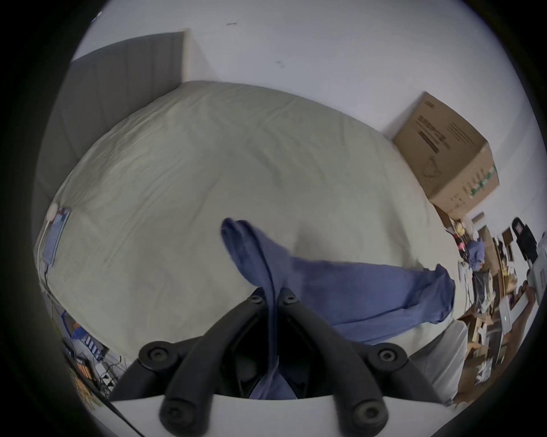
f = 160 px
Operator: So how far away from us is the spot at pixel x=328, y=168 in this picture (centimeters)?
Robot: about 42.6 centimeters
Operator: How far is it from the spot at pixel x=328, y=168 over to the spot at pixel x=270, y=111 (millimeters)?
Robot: about 354 millimeters
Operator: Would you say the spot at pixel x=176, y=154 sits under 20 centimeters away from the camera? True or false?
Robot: false
